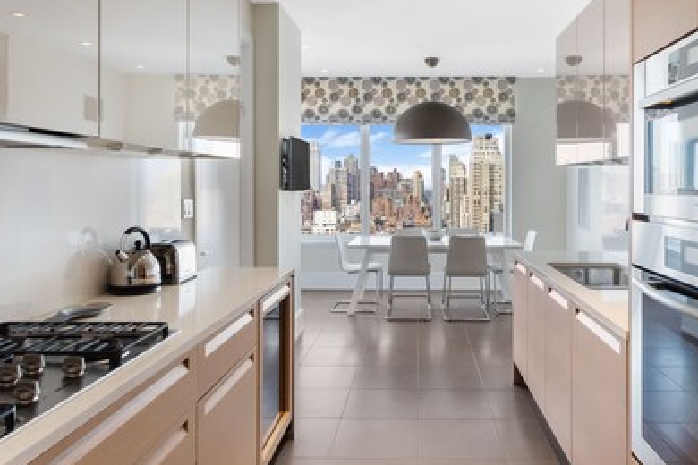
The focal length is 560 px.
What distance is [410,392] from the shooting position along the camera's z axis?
3.62 meters

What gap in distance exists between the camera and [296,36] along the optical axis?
495cm

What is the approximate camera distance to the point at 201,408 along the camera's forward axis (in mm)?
1769

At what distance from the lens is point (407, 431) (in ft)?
10.0

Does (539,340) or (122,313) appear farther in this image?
(539,340)

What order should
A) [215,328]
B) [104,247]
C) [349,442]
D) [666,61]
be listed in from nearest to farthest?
[666,61] < [215,328] < [104,247] < [349,442]

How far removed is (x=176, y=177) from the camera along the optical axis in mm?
3126

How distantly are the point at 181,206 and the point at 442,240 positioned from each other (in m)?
3.48

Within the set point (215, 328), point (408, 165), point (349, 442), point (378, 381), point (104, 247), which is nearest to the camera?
point (215, 328)

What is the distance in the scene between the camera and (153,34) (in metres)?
2.08

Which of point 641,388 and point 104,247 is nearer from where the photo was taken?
point 641,388

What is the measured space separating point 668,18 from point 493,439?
2283 millimetres

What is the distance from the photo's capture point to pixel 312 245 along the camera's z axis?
24.2 feet

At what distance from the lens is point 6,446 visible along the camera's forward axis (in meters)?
1.01

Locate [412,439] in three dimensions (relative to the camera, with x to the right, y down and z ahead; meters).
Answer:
(0.34, 1.07, 2.97)

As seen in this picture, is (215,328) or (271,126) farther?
(271,126)

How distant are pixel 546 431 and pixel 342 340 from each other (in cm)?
227

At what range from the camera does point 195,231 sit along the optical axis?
3391mm

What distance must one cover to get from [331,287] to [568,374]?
17.3ft

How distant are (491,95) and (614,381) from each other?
579 cm

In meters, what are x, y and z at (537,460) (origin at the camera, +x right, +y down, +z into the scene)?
(0.92, 1.09, 2.68)

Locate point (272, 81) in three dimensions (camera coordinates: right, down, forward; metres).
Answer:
(-0.59, -1.21, 4.45)

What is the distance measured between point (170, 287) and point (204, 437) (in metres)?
0.92
